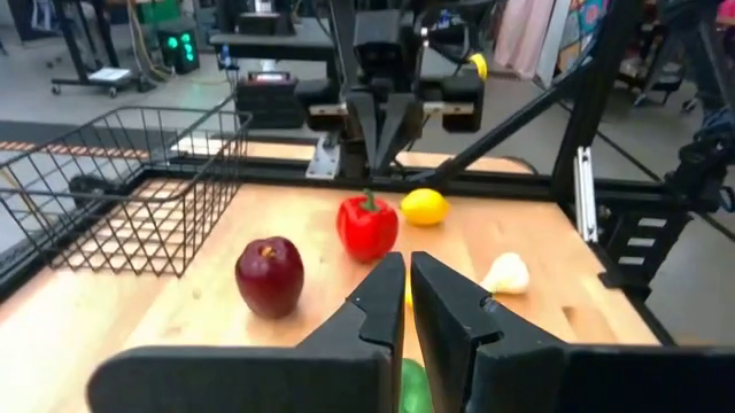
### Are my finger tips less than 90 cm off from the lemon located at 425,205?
yes

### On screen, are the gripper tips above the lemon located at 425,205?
no

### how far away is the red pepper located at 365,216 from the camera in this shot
about 45.2 cm

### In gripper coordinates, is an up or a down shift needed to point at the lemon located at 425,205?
down

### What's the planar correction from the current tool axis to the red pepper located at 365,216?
left: 1.7 cm and down: 10.5 cm

